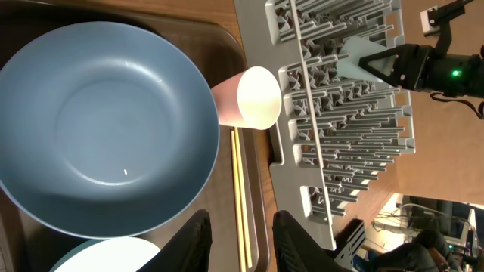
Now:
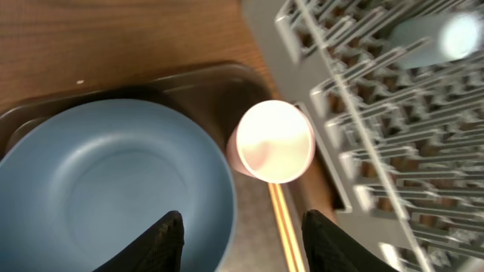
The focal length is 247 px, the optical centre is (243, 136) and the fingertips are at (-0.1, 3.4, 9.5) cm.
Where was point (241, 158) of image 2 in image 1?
[239, 106]
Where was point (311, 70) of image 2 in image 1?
[285, 53]
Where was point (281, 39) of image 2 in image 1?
[267, 21]
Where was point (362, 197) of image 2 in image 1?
[296, 153]
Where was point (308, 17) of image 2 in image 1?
[295, 12]
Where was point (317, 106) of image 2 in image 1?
[281, 82]
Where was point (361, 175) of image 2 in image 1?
[298, 138]
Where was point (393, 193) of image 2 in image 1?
[320, 150]
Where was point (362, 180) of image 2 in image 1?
[298, 141]
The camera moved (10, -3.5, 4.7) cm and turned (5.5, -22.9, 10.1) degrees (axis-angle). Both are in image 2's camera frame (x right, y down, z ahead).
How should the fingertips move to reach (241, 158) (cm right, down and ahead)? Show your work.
Same point in image 1: (239, 106)
Lens distortion: small
Without the rotation = (239, 106) rotated by (-5.5, 22.9, -10.1) degrees = (338, 121)
Disparity in x = 338 - 241 = 97 px
Pixels from centre = 338 - 243 = 95 px
Depth = (focal length · move right - pixels from centre · move ahead) / disparity = (247 · 10 - 95 · 4.7) / 97 = (2470 - 446.5) / 97 = 2023.5 / 97 = 20.9 cm
Right of the camera = (x - centre x) · depth / focal length = (241 - 243) · 20.9 / 247 = -0.2 cm
Down from the camera = (y - centre y) · depth / focal length = (158 - 136) · 20.9 / 247 = 1.9 cm
From the fingertips = (right, down, depth) - fingertips = (-0.2, 1.9, 20.9) - (-0.1, 3.4, 9.5) = (-0.1, -1.5, 11.4) cm
Is that point where the fingertips would close? no
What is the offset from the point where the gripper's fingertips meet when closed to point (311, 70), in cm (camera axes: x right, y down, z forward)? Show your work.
Same point in image 1: (285, 53)
Lens distortion: small
Without the rotation = (285, 53) rotated by (-5.5, 22.9, -10.1) degrees = (380, 52)
Disparity in x = 380 - 311 = 69 px
Pixels from centre = 380 - 243 = 137 px
Depth = (focal length · move right - pixels from centre · move ahead) / disparity = (247 · 10 - 137 · 4.7) / 69 = (2470 - 643.9) / 69 = 1826.1 / 69 = 26.5 cm
Right of the camera = (x - centre x) · depth / focal length = (311 - 243) · 26.5 / 247 = 7.3 cm
Down from the camera = (y - centre y) · depth / focal length = (70 - 136) · 26.5 / 247 = -7.1 cm
From the fingertips = (right, down, depth) - fingertips = (7.3, -7.1, 26.5) - (-0.1, 3.4, 9.5) = (7.4, -10.5, 17.0) cm
Is that point where the fingertips would close? no
